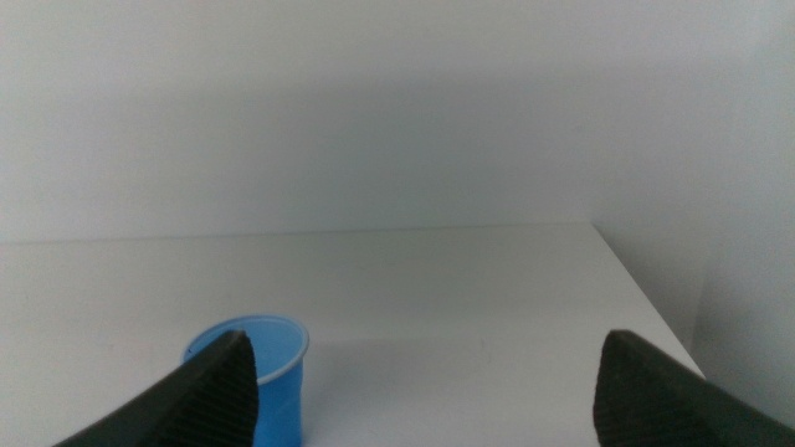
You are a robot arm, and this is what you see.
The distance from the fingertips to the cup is ten inches.
